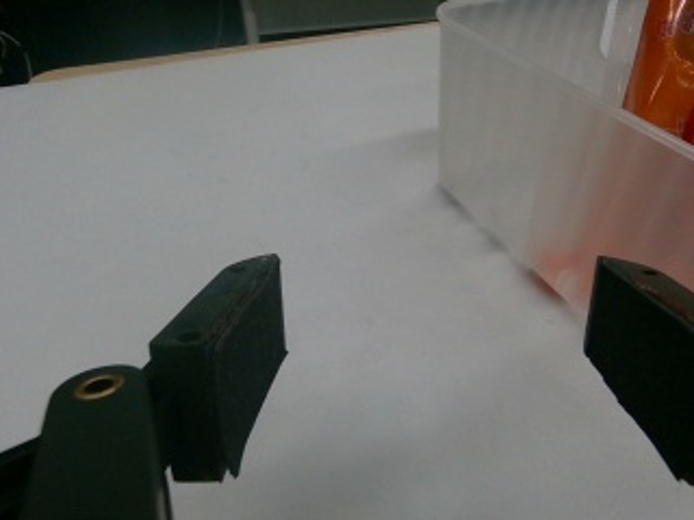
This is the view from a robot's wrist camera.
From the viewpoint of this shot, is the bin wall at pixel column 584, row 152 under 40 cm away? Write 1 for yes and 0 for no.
1
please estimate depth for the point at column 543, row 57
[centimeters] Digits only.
25.9
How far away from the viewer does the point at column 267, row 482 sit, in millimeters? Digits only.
157
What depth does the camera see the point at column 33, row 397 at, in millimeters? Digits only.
183
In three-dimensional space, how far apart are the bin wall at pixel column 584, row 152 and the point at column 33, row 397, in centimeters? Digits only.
21.8
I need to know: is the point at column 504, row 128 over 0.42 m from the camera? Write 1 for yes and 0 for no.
0
